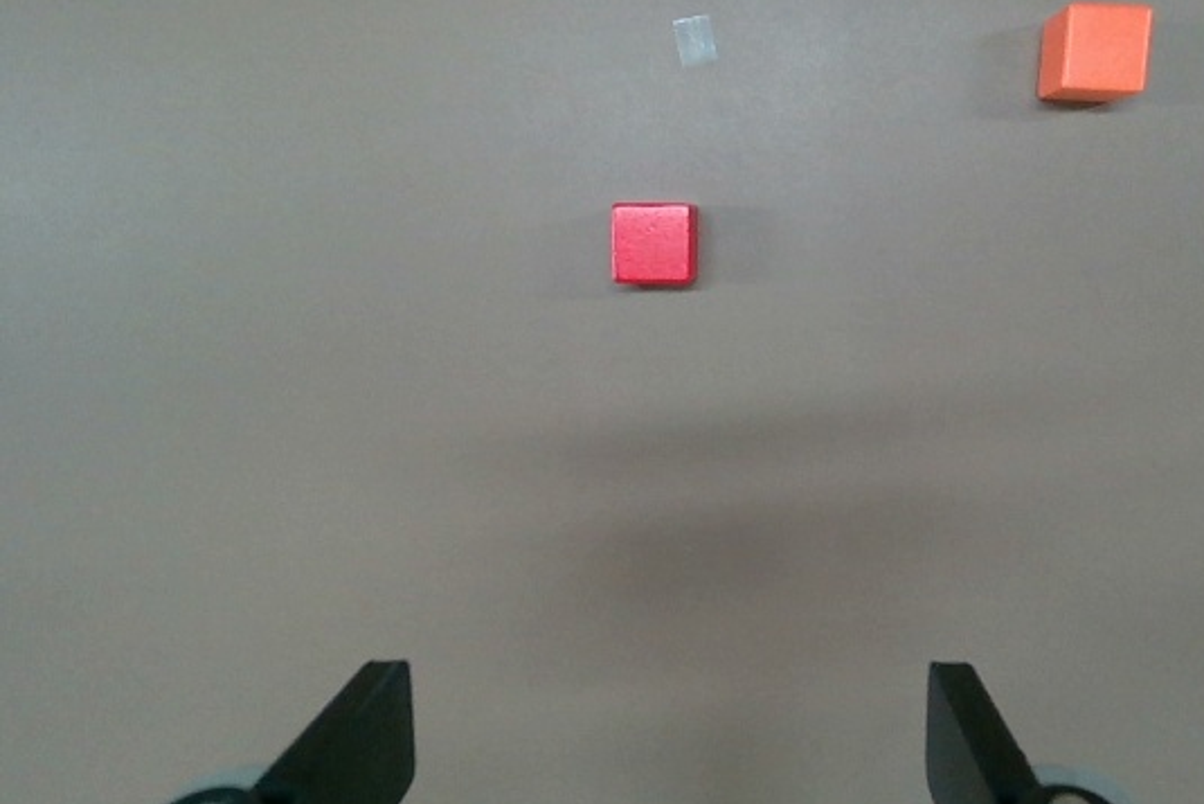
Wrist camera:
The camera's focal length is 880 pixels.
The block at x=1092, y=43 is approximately 0.06 m in width.
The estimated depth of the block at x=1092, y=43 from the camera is 0.51 m.
